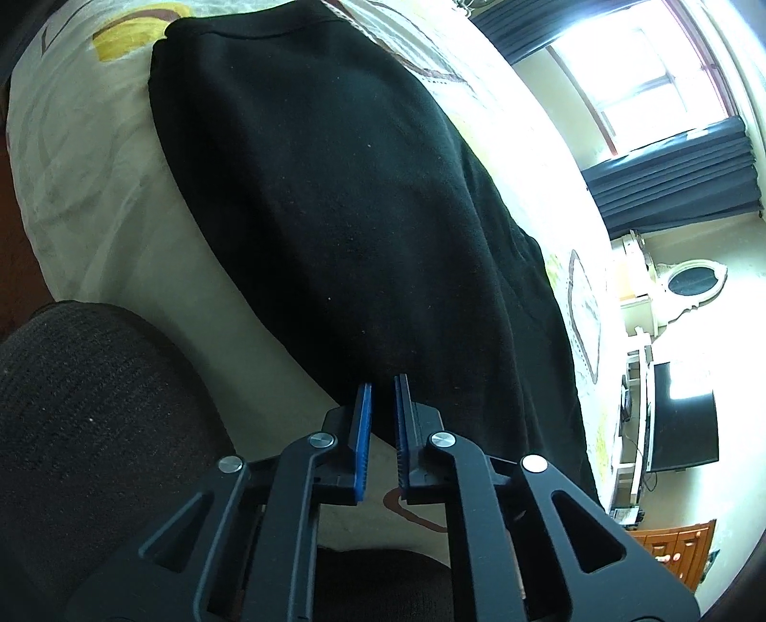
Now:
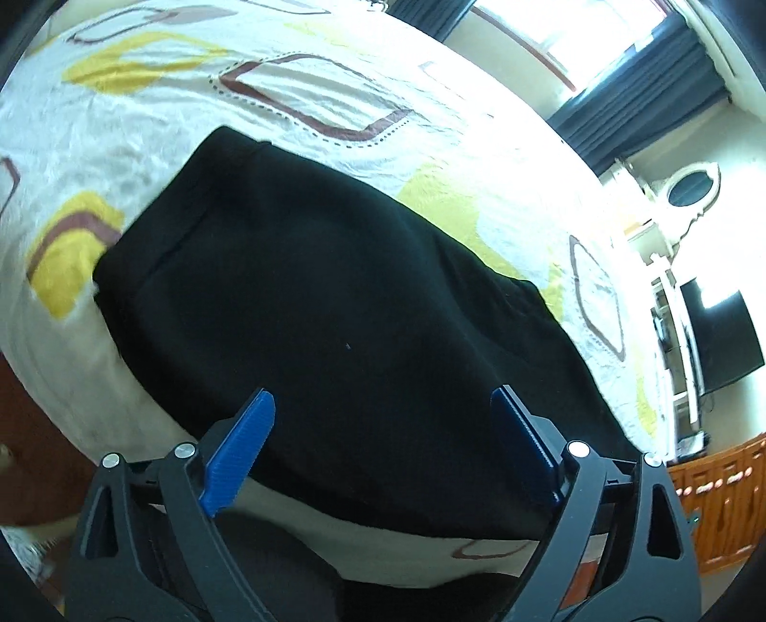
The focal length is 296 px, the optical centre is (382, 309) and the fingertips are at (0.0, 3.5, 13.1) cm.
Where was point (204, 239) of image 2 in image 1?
[274, 43]
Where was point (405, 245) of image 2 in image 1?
[439, 130]
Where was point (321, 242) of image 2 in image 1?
[371, 84]
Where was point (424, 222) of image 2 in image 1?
[458, 132]
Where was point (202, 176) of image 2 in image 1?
[290, 15]
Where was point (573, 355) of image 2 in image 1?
[561, 333]
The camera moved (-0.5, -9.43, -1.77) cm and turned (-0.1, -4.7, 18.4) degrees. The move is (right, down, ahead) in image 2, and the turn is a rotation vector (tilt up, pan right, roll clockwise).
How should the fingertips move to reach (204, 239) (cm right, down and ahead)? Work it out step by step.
Match in image 1: (274, 43)
Lens distortion: too large to triangulate
Depth ≈ 14.1 cm
Right of the camera ≈ -10.0 cm
Down from the camera ≈ -4.0 cm
From the fingertips = (right, down, depth) - fingertips = (-10.0, -4.0, 14.1) - (0.0, 3.5, 13.1) = (-10.0, -7.5, 1.0) cm
Between the fingers? no
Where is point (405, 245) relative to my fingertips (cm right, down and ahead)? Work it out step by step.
Match in image 1: (439, 130)
Lens distortion: too large to triangulate
Depth ≈ 18.5 cm
Right of the camera = (x - centre x) · depth / focal length = (405 - 382) · 18.5 / 296 = 1.4 cm
Down from the camera = (y - centre y) · depth / focal length = (245 - 309) · 18.5 / 296 = -4.0 cm
From the fingertips = (right, down, depth) - fingertips = (1.4, -4.0, 18.5) - (0.0, 3.5, 13.1) = (1.4, -7.5, 5.4) cm
Between the fingers? no
